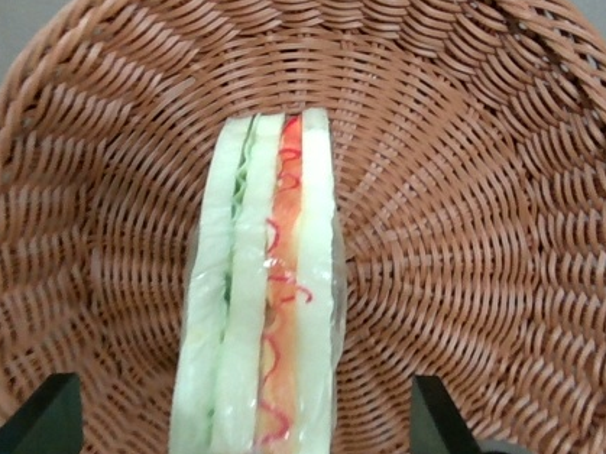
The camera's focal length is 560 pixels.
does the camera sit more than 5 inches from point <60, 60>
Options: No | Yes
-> Yes
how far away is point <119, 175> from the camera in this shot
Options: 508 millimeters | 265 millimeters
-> 265 millimeters
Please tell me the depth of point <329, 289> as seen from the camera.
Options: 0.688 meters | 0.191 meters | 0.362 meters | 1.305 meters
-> 0.191 meters
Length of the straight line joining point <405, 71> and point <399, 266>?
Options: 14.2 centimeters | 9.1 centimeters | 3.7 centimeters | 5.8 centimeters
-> 9.1 centimeters
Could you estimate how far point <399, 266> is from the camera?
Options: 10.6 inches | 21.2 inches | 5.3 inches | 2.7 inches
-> 10.6 inches
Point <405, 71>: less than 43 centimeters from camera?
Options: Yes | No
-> Yes
